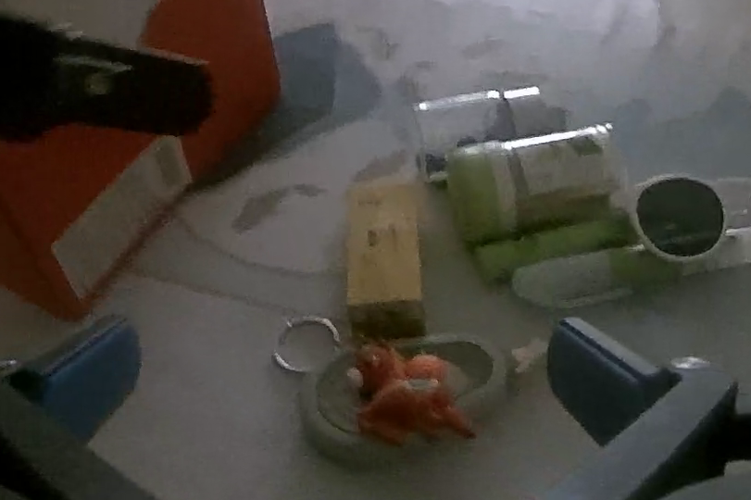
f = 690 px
[request] If you guide a person sharing the camera's view toward the bottle at (x=524, y=185) by clock directions, with 12 straight ahead, is it closer to 3 o'clock or 9 o'clock?
[reply] 3 o'clock
[request] Where should a robot be, left or right of the bottle at (x=524, y=185), to push it away from the side edge of the picture it's nearest?
[reply] right
